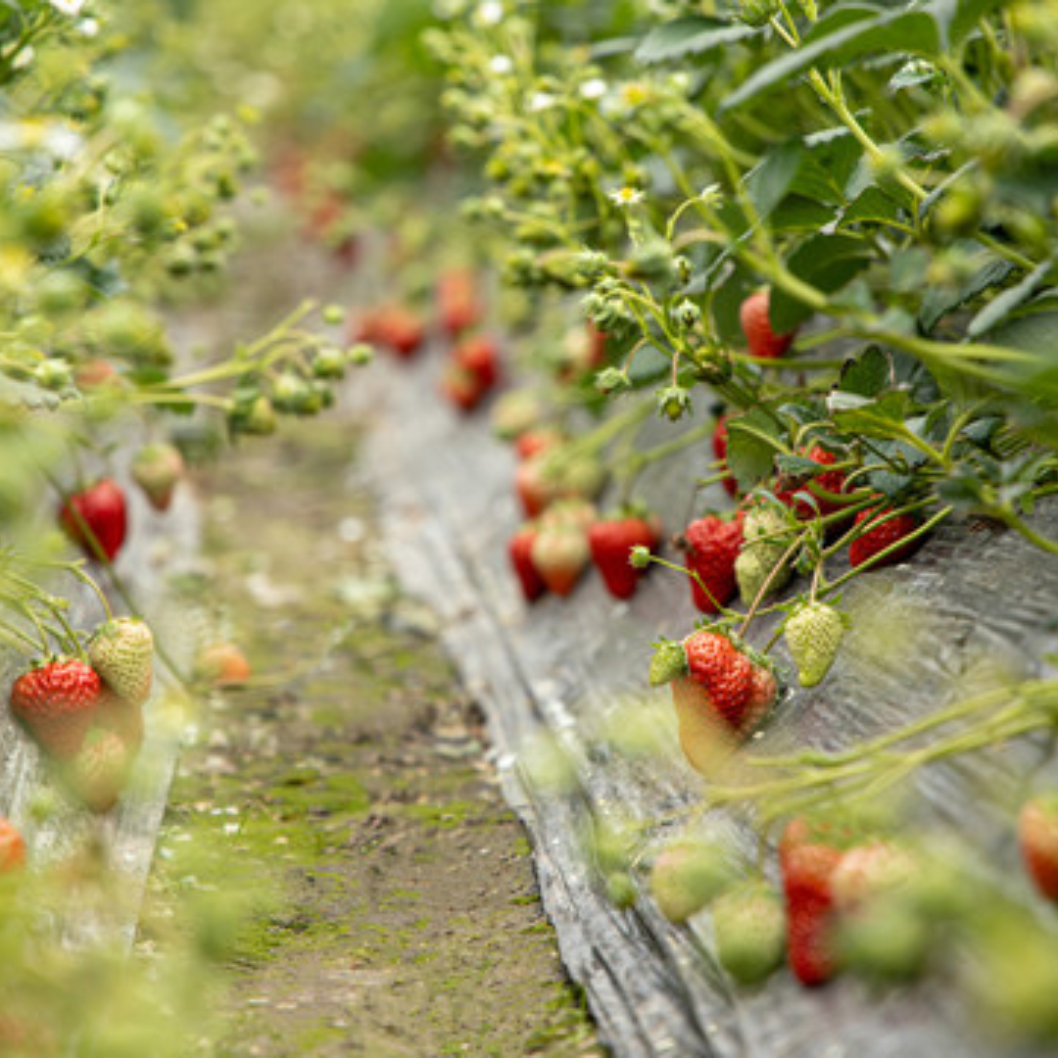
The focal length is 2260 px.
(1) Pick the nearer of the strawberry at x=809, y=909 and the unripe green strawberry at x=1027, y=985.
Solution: The unripe green strawberry.
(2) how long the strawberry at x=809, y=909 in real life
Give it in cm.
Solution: Approx. 4.4 centimeters.
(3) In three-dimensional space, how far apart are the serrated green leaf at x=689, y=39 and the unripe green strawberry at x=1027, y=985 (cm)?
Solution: Approx. 44.4 centimeters.
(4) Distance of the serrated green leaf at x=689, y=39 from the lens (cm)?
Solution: Approx. 89.3 centimeters.
